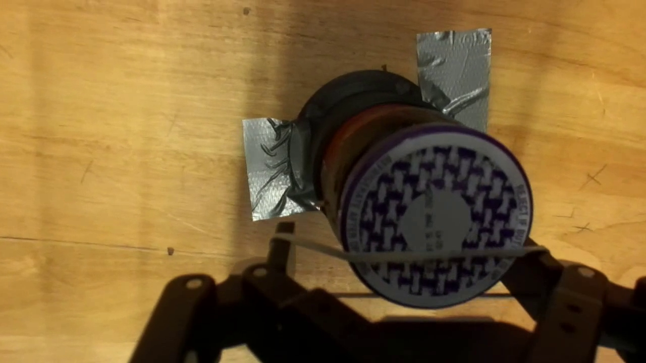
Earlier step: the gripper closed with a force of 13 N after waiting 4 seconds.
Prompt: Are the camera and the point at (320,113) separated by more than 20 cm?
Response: yes

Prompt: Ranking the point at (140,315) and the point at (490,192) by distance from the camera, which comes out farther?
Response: point at (140,315)

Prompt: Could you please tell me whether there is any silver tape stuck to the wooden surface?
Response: Yes, there are pieces of silver tape stuck to the wooden surface.

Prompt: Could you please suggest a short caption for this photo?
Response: Gripper at a patterned-lid jar

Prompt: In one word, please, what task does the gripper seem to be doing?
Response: Grasping

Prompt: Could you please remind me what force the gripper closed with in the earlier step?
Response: The gripper closed with a force of 13 N.

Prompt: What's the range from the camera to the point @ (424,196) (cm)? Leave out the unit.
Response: 12.1

